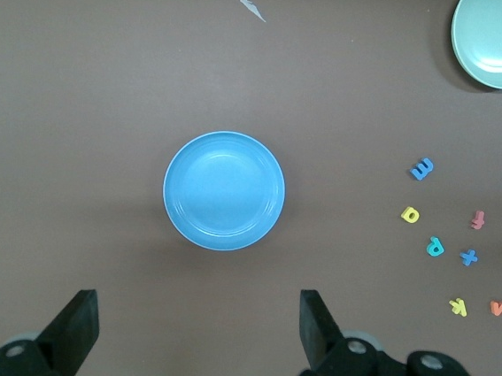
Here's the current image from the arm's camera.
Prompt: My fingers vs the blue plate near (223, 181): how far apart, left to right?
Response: 1.3 cm to the right

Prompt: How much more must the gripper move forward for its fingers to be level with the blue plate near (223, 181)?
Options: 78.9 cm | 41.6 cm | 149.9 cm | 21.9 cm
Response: 41.6 cm

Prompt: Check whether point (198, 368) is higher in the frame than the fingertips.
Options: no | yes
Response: no

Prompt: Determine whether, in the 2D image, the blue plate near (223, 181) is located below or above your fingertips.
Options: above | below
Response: above

